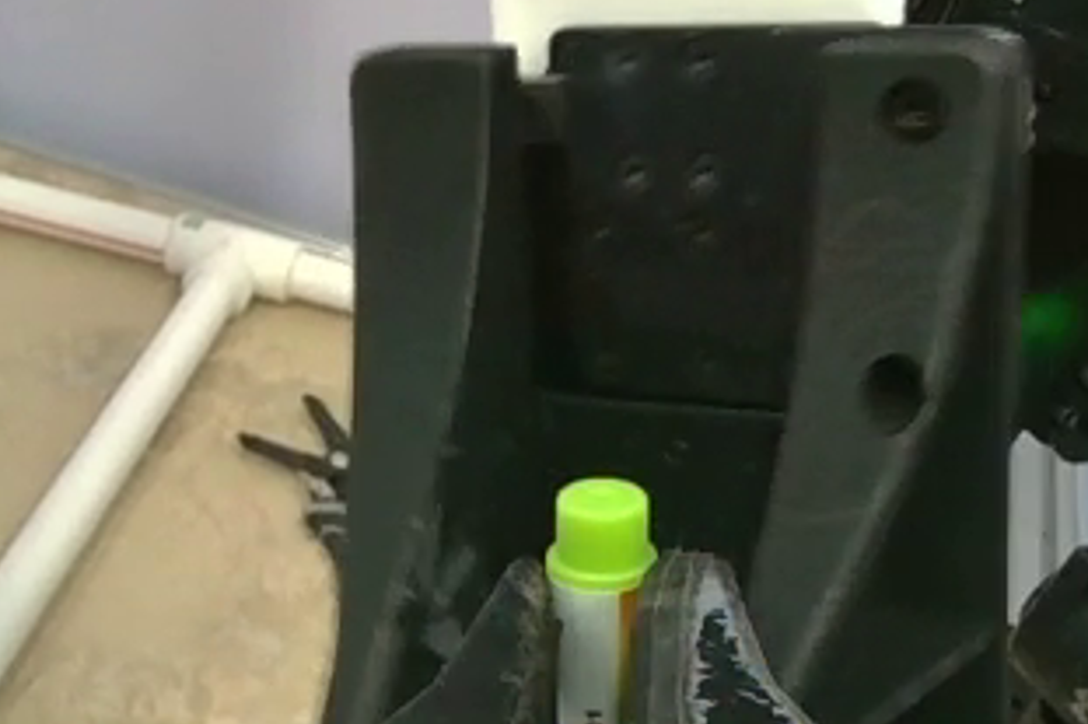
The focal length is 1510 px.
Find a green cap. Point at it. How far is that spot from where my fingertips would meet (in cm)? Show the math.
Where the fingertips would meet: at (627, 582), depth ≈ 14.8 cm
Green cap: at (596, 512), depth ≈ 13.3 cm
Forward = object depth - fingertip depth = 13.3 - 14.8 = -1.5 cm
Right of the fingertips ≈ -0.2 cm
Down from the fingertips ≈ -0.9 cm
Straight-line distance = √(forward² + right² + down²) = √((-1.5)² + (-0.2)² + (-0.9)²) = 1.8 cm
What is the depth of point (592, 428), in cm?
21.0
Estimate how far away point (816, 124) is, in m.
0.190
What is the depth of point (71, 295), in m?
0.767
